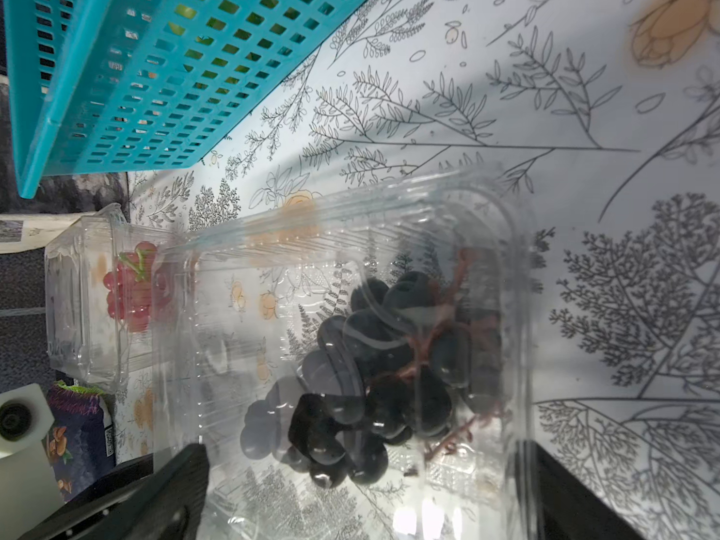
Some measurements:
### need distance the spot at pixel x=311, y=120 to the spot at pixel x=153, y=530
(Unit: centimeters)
18.7

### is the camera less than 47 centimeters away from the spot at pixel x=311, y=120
Yes.

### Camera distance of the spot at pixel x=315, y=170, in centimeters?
19.5

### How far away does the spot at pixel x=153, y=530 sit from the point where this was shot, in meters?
0.073

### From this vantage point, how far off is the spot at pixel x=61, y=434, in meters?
0.423

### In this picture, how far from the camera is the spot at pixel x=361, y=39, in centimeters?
17.3

